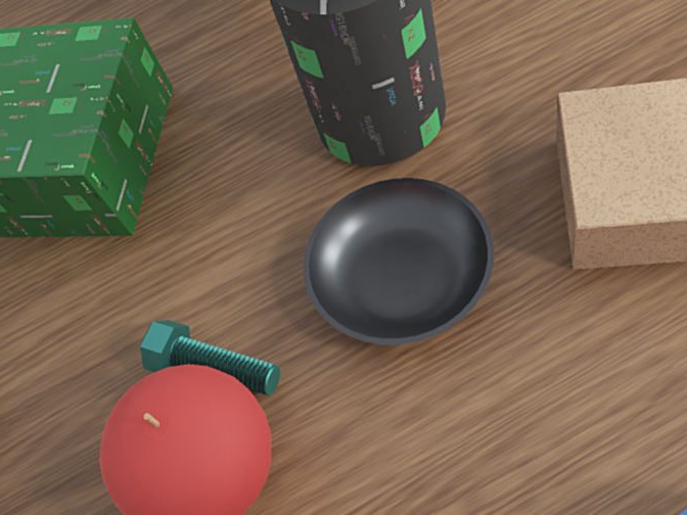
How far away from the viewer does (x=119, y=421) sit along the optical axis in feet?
1.133

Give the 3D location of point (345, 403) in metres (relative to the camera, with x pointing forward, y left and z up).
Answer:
(0.399, -0.001, -0.071)

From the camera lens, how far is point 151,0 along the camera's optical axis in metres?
0.579

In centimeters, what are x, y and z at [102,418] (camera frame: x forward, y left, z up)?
(42.1, 12.4, -8.3)

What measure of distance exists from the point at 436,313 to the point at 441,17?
0.681ft

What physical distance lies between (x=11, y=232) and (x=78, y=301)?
69 mm

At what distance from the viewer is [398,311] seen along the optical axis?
41.3cm

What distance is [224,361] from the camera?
0.403 metres

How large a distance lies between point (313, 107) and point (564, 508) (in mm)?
234

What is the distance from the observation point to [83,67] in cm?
46.4

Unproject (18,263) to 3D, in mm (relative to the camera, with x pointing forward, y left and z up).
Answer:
(484, 193, -3)

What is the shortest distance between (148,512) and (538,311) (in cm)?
20.3

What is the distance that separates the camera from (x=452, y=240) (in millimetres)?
426

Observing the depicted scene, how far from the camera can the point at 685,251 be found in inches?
15.42

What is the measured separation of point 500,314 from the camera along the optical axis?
0.406m

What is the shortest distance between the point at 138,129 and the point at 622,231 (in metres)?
0.278

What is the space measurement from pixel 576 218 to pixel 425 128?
0.106m

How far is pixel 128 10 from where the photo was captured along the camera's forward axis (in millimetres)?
579
